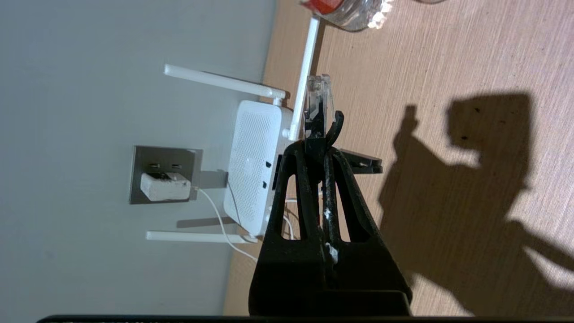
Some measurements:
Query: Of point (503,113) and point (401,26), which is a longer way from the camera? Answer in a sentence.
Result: In this photo, of point (503,113) and point (401,26), the more distant one is point (401,26).
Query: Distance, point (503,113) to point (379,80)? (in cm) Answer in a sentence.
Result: Taking depth into account, point (503,113) and point (379,80) are 13.4 cm apart.
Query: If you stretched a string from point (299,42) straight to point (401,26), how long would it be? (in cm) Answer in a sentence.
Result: Point (401,26) lies at a distance from point (299,42) of about 17.5 cm.
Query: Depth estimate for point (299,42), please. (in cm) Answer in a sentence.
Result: The distance from the camera to point (299,42) is 45.1 cm.
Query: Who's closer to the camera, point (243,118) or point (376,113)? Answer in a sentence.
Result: Of point (243,118) and point (376,113), the shallower in depth is point (376,113).
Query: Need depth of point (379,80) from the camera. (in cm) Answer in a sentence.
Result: Measured from the camera, point (379,80) is 33.9 cm away.
